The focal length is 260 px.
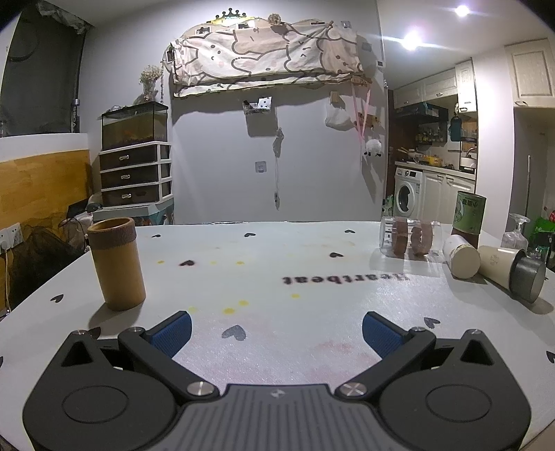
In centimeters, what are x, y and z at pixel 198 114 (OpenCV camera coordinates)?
(-39.2, -69.2, 112.3)

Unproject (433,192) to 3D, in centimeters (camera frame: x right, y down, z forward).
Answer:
(160.2, -61.3, 226.2)

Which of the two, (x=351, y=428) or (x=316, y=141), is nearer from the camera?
(x=351, y=428)

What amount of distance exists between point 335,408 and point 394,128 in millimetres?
3779

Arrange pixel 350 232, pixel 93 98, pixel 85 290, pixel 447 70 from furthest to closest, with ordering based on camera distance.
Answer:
1. pixel 447 70
2. pixel 93 98
3. pixel 350 232
4. pixel 85 290

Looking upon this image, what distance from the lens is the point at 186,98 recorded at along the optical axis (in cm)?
107.8

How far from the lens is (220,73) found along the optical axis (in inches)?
39.74

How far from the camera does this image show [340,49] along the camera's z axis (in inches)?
37.89

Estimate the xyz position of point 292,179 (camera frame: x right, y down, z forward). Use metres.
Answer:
(0.077, -0.364, 1.265)

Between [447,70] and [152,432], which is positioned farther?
[447,70]

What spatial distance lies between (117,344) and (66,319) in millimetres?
318

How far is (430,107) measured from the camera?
225.9 cm

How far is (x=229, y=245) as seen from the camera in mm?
557

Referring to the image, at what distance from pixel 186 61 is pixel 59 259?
1070 millimetres

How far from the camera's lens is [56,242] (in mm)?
698

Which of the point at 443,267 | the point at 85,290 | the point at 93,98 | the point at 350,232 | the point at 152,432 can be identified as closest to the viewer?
the point at 152,432

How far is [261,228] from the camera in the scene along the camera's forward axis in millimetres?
667

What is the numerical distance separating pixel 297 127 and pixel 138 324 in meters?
1.162

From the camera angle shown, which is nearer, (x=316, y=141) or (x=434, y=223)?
(x=434, y=223)

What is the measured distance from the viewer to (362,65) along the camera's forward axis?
1.020m

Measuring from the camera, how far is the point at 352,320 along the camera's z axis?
30.7 cm

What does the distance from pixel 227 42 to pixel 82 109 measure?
0.929 meters

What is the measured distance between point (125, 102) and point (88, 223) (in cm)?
69.4
